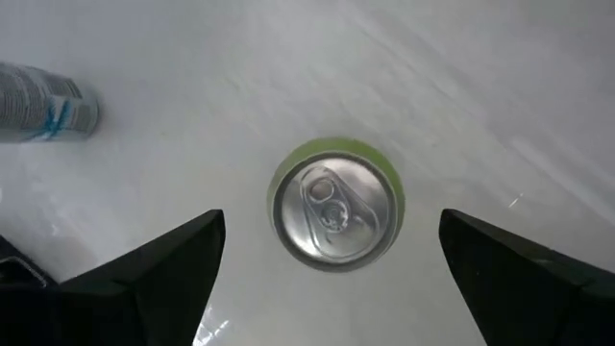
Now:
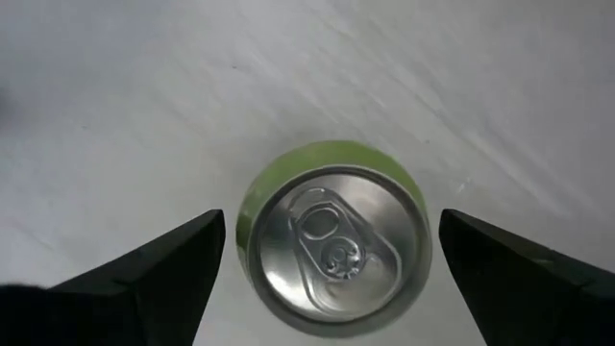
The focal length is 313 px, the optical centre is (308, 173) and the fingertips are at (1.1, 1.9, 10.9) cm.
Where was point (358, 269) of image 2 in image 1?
[347, 224]
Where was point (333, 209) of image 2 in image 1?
[330, 181]
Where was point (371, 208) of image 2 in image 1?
[358, 183]
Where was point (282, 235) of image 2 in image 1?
[295, 199]
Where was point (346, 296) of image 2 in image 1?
[339, 244]
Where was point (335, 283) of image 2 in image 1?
[331, 233]
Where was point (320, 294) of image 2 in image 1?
[321, 241]
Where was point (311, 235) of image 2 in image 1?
[315, 199]
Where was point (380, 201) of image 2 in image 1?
[364, 179]
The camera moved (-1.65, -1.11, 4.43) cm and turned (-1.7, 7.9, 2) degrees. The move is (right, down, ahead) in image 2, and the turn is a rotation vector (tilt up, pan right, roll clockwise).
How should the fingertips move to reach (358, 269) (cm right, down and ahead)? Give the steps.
In image 1: (347, 224)
Lens distortion: small
Without the rotation = (347, 224) rotated by (1.7, -7.9, -2) degrees = (305, 214)
Parallax in y = 214 − 269 = -55 px
Pixels from centre = 214 − 173 = 41 px
Depth = (focal length × move down − pixels from centre × move ahead) / parallax = (313 × (-1.11) − 41 × 4.43) / (-55) = (-347.43 − 181.63) / (-55) = -529.06 / (-55) = 9.6 cm
Right of the camera = (x − centre x) × depth / focal length = (358 − 308) × 9.6 / 313 = 1.5 cm
Down from the camera = (y − centre y) × depth / focal length = (269 − 173) × 9.6 / 313 = 2.9 cm
From the fingertips = (right, down, depth) − fingertips = (1.5, 2.9, 9.6) − (1.1, 1.9, 10.9) = (0.4, 1.0, -1.3) cm
Would the fingertips close on that exact spot? yes
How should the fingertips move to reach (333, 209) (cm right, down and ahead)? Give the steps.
In image 1: (330, 181)
Lens distortion: small
Without the rotation = (330, 181) rotated by (1.7, -7.9, -2) degrees = (287, 172)
Parallax in x = 287 − 333 = -46 px
Pixels from centre = 287 − 308 = -21 px
Depth = (focal length × move right − pixels from centre × move ahead) / parallax = (313 × (-1.65) − (-21) × 4.43) / (-46) = (-516.45 − (-93.03)) / (-46) = -423.42 / (-46) = 9.2 cm
Right of the camera = (x − centre x) × depth / focal length = (333 − 308) × 9.2 / 313 = 0.7 cm
Down from the camera = (y − centre y) × depth / focal length = (209 − 173) × 9.2 / 313 = 1.1 cm
From the fingertips = (right, down, depth) − fingertips = (0.7, 1.1, 9.2) − (1.1, 1.9, 10.9) = (-0.4, -0.8, -1.7) cm
Would the fingertips close on that exact spot? maybe
